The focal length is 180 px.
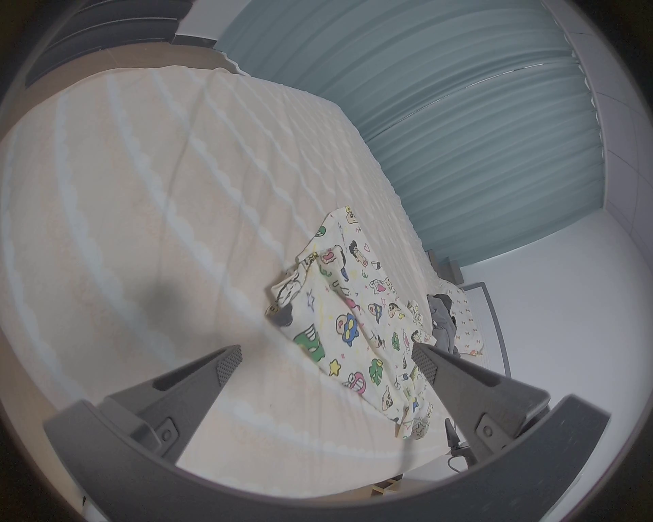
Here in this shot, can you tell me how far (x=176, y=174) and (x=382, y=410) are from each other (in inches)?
17.90

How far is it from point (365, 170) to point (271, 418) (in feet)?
2.75

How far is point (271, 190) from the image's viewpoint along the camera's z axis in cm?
23.9

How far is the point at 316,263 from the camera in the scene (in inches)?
9.91

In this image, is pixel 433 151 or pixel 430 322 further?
pixel 433 151

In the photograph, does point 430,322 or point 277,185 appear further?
point 430,322

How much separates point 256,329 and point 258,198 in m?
0.16

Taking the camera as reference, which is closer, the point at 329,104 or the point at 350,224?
the point at 350,224

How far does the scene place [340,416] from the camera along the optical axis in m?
0.19

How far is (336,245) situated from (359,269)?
0.09 m

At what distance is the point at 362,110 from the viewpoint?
3.428ft

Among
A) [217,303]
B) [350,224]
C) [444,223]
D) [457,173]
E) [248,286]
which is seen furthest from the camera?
[444,223]

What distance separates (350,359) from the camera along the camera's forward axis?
23.0 centimetres

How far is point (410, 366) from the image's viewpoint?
397 millimetres

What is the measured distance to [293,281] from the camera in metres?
0.18

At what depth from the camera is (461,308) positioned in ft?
4.16

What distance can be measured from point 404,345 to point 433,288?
922 mm

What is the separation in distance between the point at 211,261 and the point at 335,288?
16.6 centimetres

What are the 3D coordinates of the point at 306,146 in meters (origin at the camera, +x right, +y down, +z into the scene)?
(-0.045, -0.271, 0.372)

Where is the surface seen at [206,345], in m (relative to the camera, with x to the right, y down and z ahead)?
(-0.096, 0.069, 0.118)

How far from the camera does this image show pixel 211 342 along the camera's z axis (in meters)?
0.12

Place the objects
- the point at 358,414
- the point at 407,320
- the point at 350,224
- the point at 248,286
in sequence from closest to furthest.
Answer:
the point at 248,286, the point at 358,414, the point at 350,224, the point at 407,320

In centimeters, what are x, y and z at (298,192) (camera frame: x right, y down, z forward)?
(-4.5, -11.7, 28.9)
